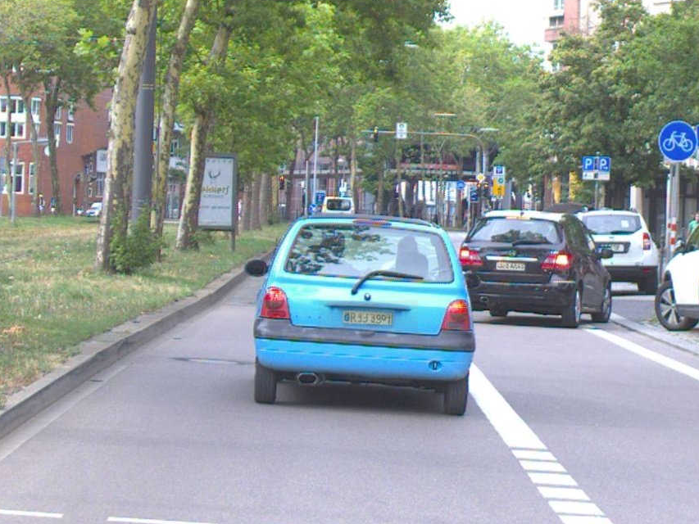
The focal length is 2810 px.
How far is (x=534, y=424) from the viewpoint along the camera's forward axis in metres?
20.2

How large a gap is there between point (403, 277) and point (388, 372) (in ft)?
2.21

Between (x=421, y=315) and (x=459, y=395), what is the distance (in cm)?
76

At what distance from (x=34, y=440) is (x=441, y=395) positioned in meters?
4.26

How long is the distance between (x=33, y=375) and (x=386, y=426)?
2596 millimetres

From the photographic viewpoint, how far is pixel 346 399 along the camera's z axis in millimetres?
21320

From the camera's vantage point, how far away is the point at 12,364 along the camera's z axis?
66.6 feet

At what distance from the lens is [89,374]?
2044 centimetres

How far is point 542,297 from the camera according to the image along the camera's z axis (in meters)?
38.5

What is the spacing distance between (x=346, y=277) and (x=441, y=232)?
1137mm

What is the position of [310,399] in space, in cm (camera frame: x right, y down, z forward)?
(-30, 103, 2115)

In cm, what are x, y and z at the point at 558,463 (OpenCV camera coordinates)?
(129, 123, 1730)

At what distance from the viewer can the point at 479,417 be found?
19.6m

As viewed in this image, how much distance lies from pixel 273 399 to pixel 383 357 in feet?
5.84

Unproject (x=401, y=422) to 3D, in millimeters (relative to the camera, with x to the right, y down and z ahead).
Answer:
(365, 1111, 19541)

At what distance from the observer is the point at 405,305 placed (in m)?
19.4

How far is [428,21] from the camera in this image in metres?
76.2

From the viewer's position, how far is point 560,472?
1686 centimetres
